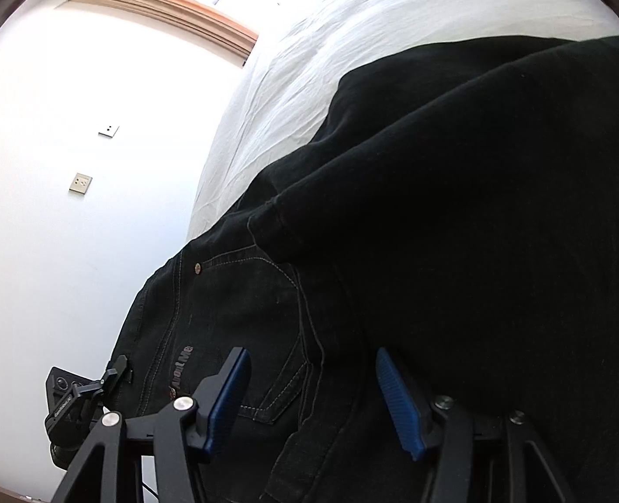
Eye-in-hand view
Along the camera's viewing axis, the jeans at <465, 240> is 3 in out.
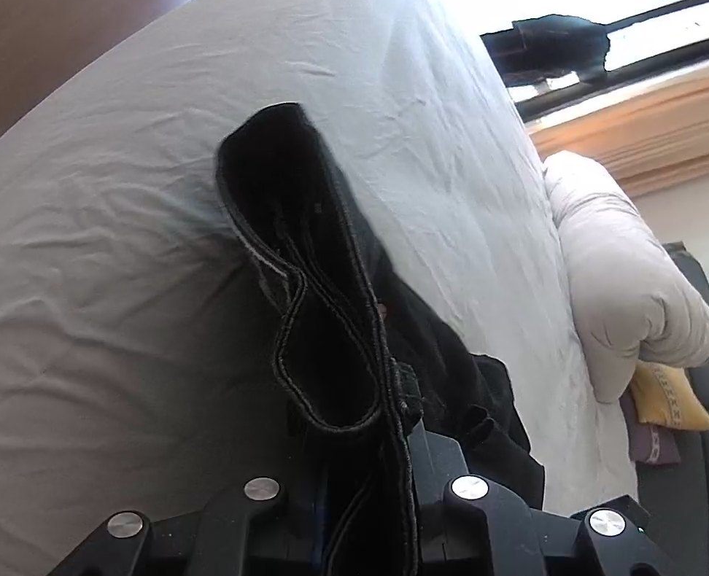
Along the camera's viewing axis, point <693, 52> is 81 in out.
